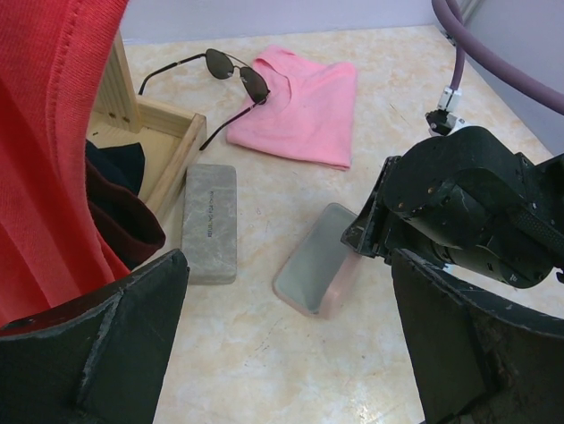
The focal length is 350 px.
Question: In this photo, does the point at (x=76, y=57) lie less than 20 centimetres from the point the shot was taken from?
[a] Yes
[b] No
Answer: a

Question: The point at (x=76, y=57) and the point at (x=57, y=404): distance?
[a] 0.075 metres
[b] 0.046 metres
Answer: a

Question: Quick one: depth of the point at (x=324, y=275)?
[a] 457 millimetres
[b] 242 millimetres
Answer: a

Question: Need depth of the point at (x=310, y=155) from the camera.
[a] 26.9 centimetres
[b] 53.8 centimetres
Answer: b

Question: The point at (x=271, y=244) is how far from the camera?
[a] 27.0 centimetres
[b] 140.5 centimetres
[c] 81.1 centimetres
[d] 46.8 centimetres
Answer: d

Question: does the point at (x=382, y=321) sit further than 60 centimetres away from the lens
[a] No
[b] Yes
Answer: a

